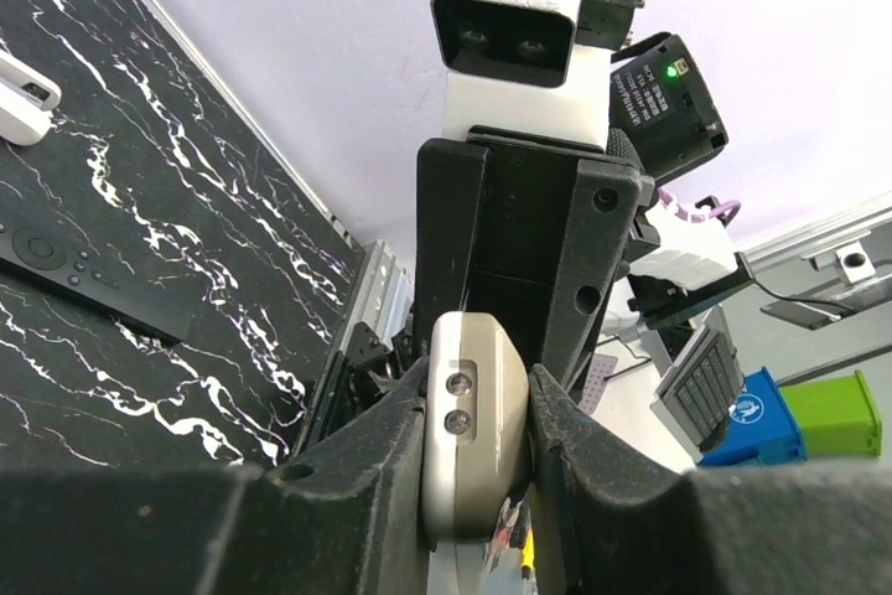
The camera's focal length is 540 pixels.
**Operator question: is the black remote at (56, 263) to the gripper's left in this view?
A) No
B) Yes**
B

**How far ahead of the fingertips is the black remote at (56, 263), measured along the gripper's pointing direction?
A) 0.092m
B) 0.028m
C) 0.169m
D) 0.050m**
C

